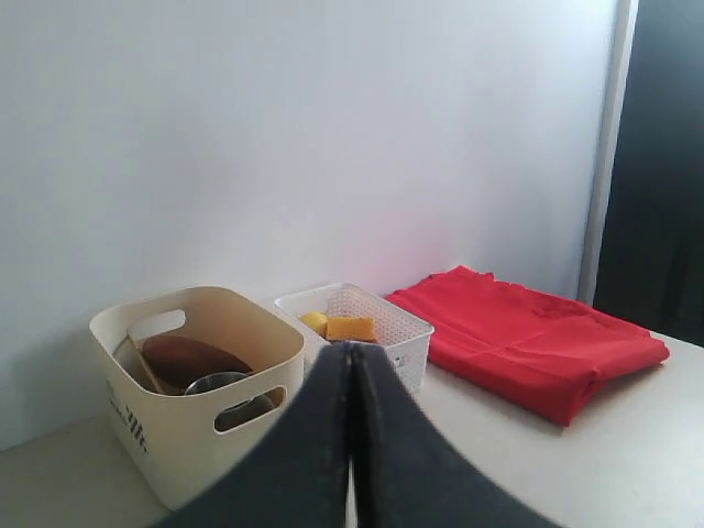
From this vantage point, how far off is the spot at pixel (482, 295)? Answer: roughly 100.7 centimeters
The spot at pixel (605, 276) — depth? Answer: roughly 172.6 centimeters
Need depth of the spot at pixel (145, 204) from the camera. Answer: roughly 65.4 centimeters
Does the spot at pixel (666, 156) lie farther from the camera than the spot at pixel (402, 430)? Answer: yes
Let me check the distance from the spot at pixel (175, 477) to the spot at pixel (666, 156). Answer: roughly 157.3 centimeters
